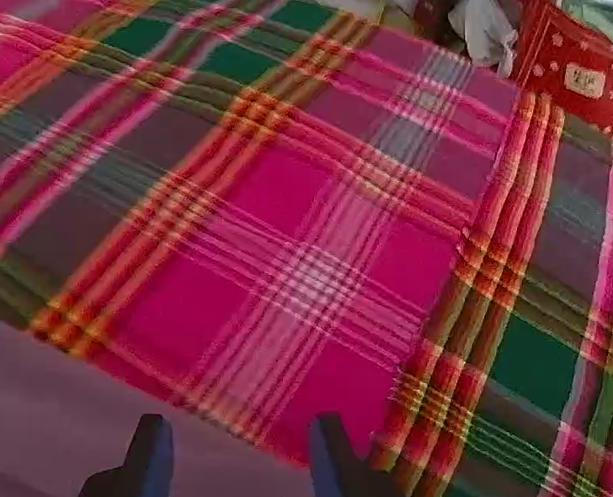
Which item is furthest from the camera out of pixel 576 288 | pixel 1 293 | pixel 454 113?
pixel 454 113

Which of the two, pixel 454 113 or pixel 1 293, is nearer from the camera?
pixel 1 293

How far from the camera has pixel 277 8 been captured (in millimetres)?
319

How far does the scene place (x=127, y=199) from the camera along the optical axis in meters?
0.214

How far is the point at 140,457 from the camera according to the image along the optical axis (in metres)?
0.088

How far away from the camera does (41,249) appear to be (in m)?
0.195

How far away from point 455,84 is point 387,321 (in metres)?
0.170

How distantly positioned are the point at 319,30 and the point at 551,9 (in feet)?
2.162

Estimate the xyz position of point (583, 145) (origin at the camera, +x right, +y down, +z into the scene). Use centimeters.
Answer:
(17.0, -6.5, 28.0)

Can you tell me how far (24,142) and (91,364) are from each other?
130mm

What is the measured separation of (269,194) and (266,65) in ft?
0.322

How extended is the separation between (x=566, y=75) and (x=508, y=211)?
71.0cm

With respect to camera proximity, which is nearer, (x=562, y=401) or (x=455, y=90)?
(x=562, y=401)

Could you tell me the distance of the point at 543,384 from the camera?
0.617 feet

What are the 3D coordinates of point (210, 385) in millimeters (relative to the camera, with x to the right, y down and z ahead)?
(-33, 47, 172)

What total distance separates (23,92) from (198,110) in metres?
0.106

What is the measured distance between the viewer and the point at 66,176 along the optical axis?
218 mm

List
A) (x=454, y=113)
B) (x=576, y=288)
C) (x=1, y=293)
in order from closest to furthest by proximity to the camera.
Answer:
1. (x=1, y=293)
2. (x=576, y=288)
3. (x=454, y=113)

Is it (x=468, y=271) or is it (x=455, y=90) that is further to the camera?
(x=455, y=90)

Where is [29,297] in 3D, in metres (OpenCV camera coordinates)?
(-0.108, 0.018, 0.181)

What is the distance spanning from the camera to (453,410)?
0.178 meters

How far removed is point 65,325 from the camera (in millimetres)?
177

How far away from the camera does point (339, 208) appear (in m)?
0.224
